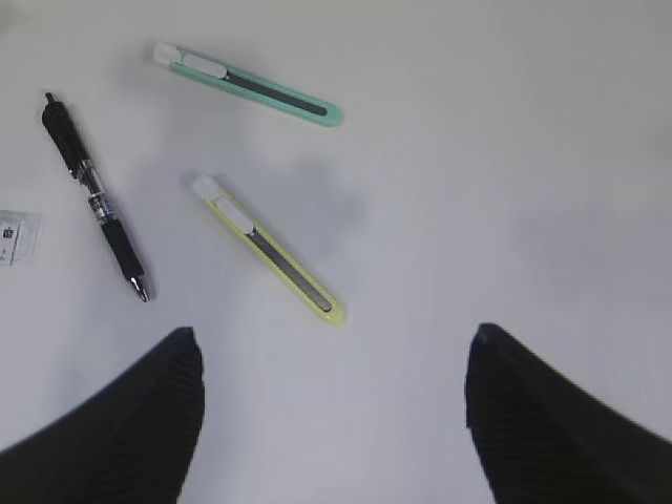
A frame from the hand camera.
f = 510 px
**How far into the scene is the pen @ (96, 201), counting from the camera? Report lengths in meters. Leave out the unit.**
0.319

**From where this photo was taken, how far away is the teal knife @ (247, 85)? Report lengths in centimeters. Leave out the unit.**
34.6

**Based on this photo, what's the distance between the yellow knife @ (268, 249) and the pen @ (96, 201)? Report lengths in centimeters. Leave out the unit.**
10.9

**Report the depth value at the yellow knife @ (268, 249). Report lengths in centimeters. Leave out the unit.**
32.9

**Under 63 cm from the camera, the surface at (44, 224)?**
yes

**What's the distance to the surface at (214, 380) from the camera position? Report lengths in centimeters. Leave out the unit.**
32.0

